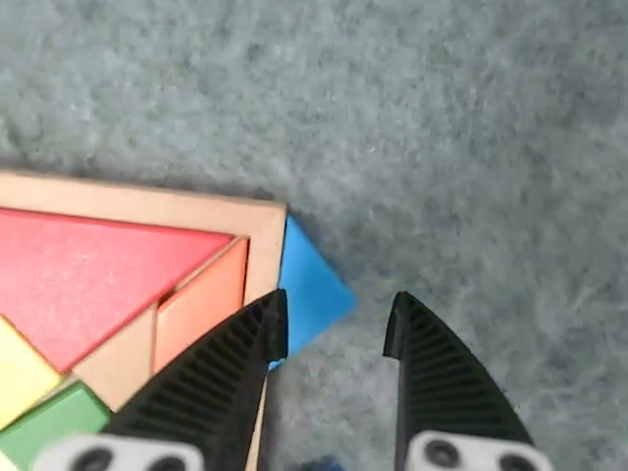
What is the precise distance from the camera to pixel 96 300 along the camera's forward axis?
0.442 feet

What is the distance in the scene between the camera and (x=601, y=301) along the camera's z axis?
0.490 ft

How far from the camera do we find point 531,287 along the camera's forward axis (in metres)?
0.149

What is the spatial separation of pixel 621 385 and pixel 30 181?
20.1 cm

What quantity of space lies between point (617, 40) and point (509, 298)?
87 millimetres

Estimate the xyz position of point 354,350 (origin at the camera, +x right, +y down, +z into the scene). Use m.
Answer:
(0.016, 0.041, 0.152)

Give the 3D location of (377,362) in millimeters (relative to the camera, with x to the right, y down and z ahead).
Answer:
(23, 46, 153)

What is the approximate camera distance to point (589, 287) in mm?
149

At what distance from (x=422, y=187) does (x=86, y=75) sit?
0.107 metres

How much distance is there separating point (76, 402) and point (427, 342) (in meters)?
0.110

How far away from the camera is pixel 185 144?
0.137m

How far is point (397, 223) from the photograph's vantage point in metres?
0.144

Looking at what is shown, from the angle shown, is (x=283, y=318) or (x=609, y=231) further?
(x=609, y=231)

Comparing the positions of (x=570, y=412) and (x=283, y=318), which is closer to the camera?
(x=283, y=318)

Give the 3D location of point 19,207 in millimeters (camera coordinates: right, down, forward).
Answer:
(-84, -6, 130)

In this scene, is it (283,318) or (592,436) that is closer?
(283,318)

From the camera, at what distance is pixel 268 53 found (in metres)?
0.133

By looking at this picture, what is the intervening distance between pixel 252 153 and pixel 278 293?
46 mm

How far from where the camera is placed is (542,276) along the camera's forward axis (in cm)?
14.8

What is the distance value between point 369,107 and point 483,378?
0.274ft

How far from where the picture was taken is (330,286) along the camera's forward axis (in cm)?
13.7
